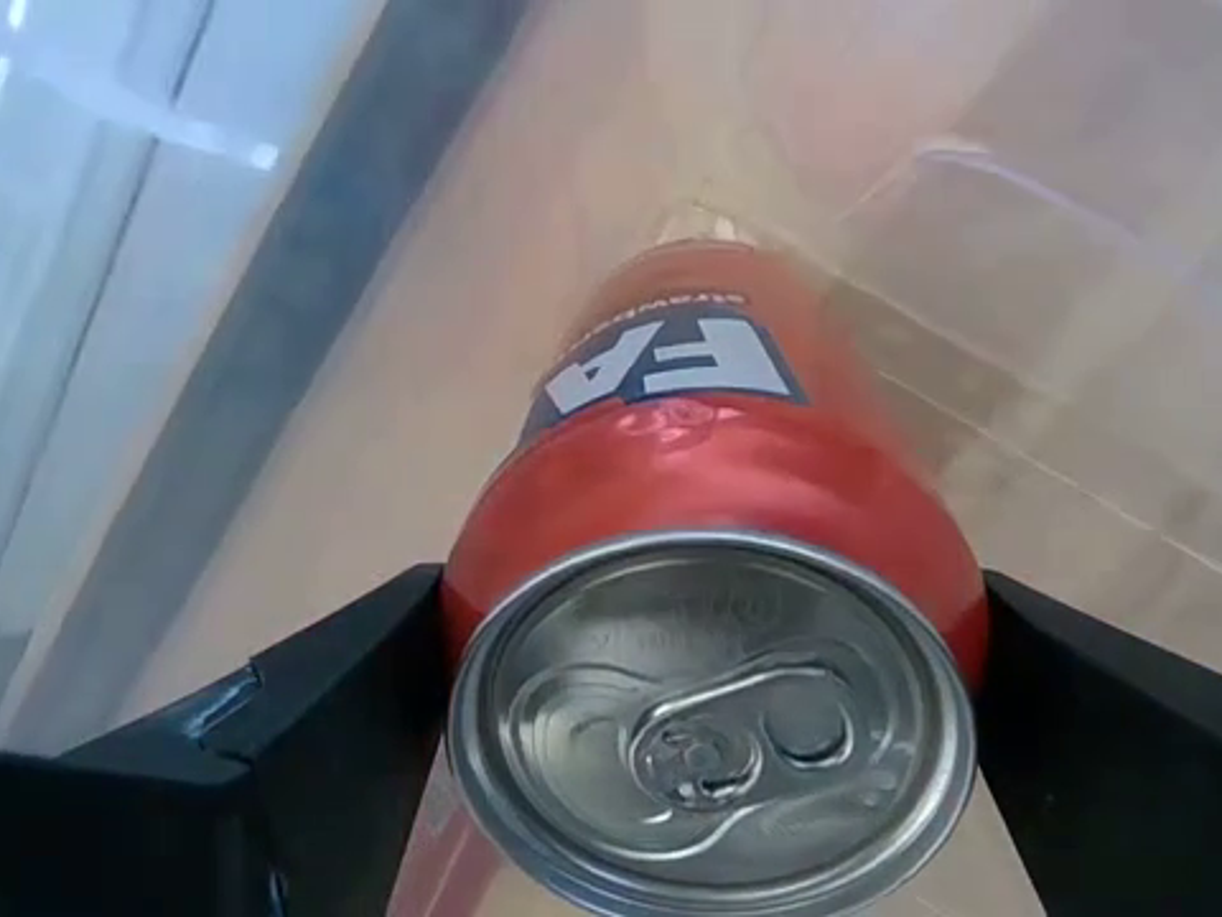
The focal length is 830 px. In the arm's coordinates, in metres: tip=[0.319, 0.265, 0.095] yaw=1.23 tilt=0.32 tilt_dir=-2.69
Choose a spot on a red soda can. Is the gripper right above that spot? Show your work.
Red soda can: pixel (719, 510)
Going straight down, the gripper lands at: (674, 610)
Gap right in the image ≈ 0.009 m
Gap up in the image ≈ 0.018 m
Image right, in the arm's axes = (cos(yaw), sin(yaw)) = (cos(1.23), sin(1.23)) = (0.334, 0.942)
Image up, in the arm's axes = (-sin(yaw), cos(yaw)) = (-0.942, 0.334)
Move = gap right × image right + gap up × image up = 0.009 × (0.334, 0.942) + 0.018 × (-0.942, 0.334) = (-0.014, 0.014) m
New position = tip + move = (0.319, 0.265) + (-0.014, 0.014) = (0.305, 0.279) m
Length of the move = √((-0.014)² + 0.014²) = 0.01980 m
Lined up (within 0.02 m)? 0.01980 < 0.02, so yes
